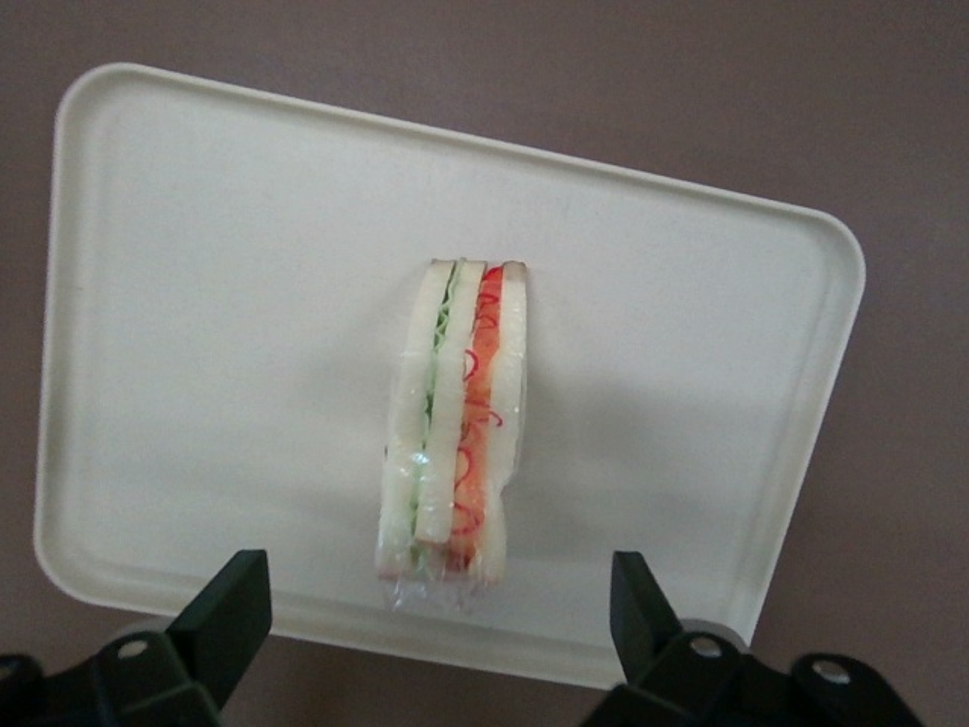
The width of the tray is 0.272 m.
The length of the tray is about 0.385 m.
